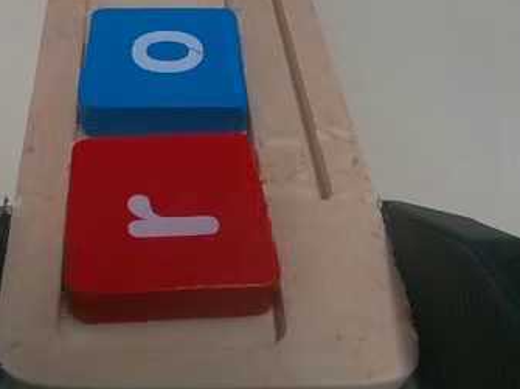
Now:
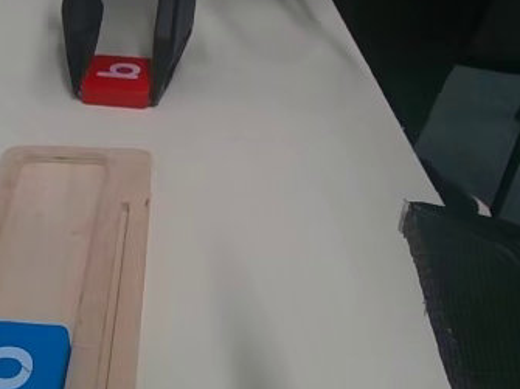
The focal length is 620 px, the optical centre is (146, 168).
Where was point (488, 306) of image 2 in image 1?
on the gripper
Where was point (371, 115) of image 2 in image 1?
out of view
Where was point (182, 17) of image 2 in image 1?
out of view
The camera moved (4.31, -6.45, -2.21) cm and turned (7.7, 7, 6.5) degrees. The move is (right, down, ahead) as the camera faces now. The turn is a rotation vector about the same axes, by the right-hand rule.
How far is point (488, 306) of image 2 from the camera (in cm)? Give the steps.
Same point in image 1: it moves with the camera, so can't triangulate
Depth by eye ≈ 8.0 cm
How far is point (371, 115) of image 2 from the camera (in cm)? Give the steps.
Same point in image 1: out of view, so can't triangulate
Depth by eye ≈ 27.3 cm
